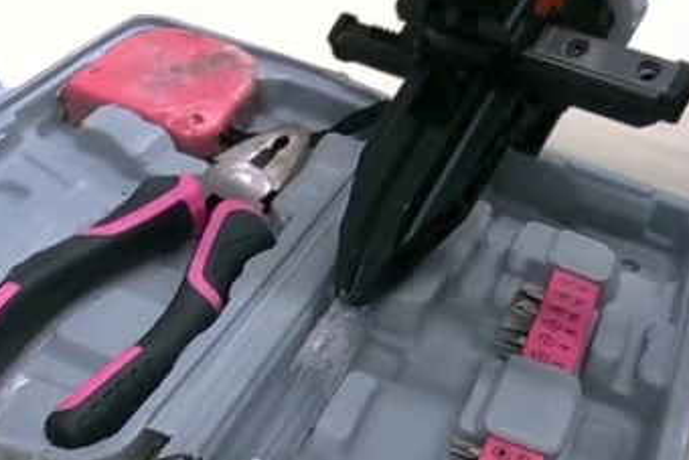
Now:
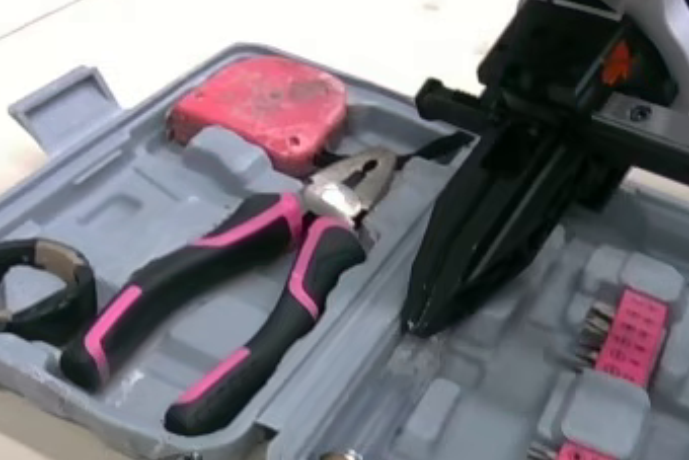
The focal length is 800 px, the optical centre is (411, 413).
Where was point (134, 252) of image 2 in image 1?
[15, 244]
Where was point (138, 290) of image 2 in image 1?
[15, 286]
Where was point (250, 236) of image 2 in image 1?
[146, 222]
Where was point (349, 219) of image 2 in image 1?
[257, 201]
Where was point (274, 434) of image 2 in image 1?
[167, 441]
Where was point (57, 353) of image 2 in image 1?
out of view
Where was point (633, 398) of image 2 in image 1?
[563, 386]
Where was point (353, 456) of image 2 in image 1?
out of view
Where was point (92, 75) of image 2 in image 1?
out of view
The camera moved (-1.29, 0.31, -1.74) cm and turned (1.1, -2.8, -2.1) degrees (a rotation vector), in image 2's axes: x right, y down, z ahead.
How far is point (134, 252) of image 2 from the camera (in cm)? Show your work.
Same point in image 1: (15, 244)
Lens distortion: small
Corrected for the turn = (15, 244) rotated by (-1.1, 2.8, 2.1) degrees = (70, 250)
Shift in x = 70 - 134 = -64 px
Pixels from centre = 70 - 411 = -341 px
Depth = (focal length * move right - pixels from centre * move ahead) / shift = (800 * (-1.29) - (-341) * (-1.74)) / (-64) = (-1032 - 593.34) / (-64) = -1625.34 / (-64) = 25.4 cm
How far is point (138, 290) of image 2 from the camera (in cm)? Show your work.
Same point in image 1: (15, 286)
Lens distortion: small
Corrected for the turn = (15, 286) rotated by (-1.1, 2.8, 2.1) degrees = (68, 291)
Shift in x = 68 - 138 = -70 px
Pixels from centre = 68 - 411 = -343 px
Depth = (focal length * move right - pixels from centre * move ahead) / shift = (800 * (-1.29) - (-343) * (-1.74)) / (-70) = (-1032 - 596.82) / (-70) = -1628.82 / (-70) = 23.3 cm
